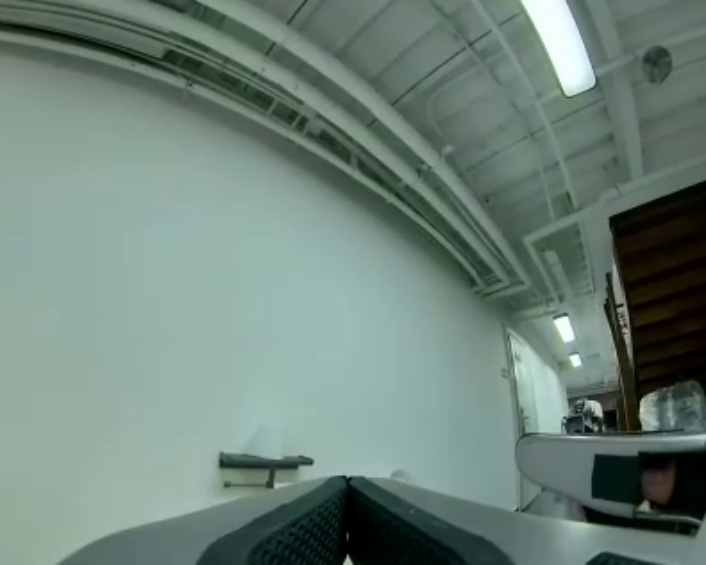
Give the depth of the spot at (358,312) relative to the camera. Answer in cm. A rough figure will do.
It's 134 cm away.
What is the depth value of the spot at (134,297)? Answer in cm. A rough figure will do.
Approximately 69 cm.
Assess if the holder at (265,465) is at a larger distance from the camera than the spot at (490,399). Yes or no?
no
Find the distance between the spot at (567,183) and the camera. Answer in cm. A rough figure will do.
167 cm from the camera.
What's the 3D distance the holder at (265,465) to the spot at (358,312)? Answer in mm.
Just about 835 mm.
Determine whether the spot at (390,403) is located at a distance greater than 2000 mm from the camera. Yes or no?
no
